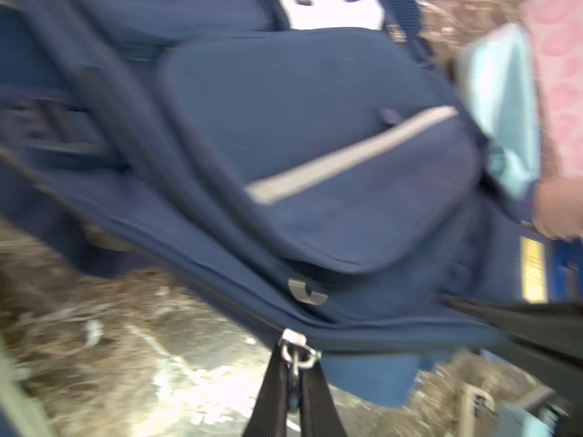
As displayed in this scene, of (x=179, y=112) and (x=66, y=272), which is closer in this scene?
(x=179, y=112)

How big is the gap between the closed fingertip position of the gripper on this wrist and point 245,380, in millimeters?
135

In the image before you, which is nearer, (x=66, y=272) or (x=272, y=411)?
(x=272, y=411)

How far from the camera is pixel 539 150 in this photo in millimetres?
479

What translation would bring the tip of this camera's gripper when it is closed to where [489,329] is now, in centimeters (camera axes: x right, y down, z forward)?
(9.1, -0.4, 1.7)

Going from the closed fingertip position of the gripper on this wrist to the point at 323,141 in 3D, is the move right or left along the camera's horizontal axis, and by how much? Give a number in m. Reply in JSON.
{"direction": "right", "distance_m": 0.019}

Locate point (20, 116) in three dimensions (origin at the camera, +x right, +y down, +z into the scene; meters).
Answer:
(-0.116, -0.041, 0.104)

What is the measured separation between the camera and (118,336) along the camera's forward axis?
0.17 metres

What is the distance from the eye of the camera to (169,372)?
0.18 m

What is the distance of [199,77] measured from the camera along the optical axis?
12.1cm

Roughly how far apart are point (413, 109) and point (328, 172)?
0.13m

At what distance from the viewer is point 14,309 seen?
154 mm

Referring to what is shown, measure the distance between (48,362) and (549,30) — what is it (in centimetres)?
97.3

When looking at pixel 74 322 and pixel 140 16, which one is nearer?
pixel 140 16

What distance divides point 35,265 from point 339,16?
0.922 ft

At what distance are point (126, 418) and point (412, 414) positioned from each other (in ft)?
0.88

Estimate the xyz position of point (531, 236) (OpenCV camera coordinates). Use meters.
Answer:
(0.383, 0.027, 0.390)

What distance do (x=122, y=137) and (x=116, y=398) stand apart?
166 millimetres

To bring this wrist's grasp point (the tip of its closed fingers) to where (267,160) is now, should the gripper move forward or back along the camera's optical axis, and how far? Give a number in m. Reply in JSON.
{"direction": "forward", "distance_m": 0.025}

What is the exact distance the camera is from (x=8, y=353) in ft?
0.49

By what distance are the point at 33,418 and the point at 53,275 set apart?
0.265 ft

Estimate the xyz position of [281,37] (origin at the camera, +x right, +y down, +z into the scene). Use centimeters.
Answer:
(-0.7, -10.6, 15.4)

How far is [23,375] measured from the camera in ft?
0.50

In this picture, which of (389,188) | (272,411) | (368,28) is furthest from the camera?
(368,28)

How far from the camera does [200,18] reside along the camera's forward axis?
0.14 m

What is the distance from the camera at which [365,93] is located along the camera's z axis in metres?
0.18

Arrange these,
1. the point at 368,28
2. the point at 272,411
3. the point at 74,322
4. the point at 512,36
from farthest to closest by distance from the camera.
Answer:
the point at 512,36, the point at 368,28, the point at 74,322, the point at 272,411
